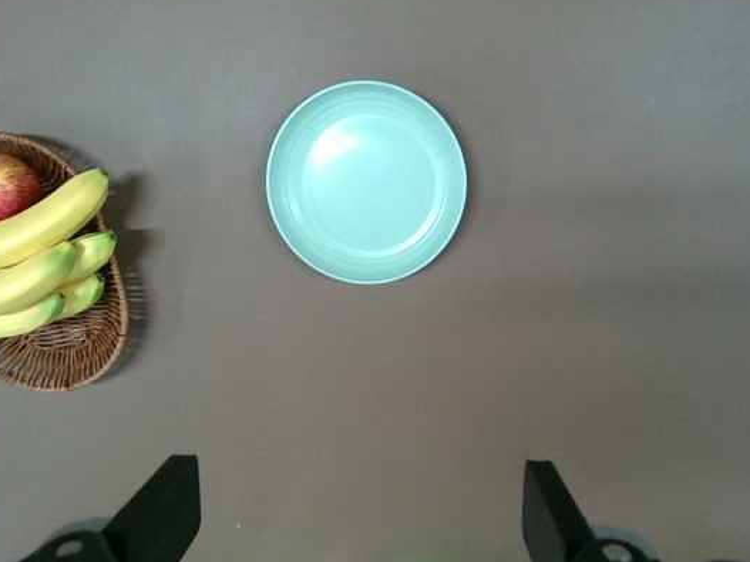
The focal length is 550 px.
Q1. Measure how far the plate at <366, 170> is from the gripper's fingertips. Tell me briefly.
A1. It's 43.6cm.

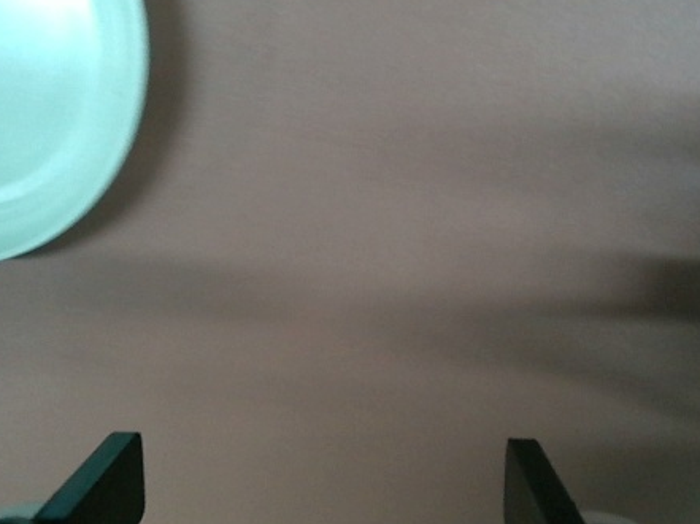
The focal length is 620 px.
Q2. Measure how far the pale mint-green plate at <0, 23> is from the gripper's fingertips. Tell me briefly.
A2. It's 23.2cm.

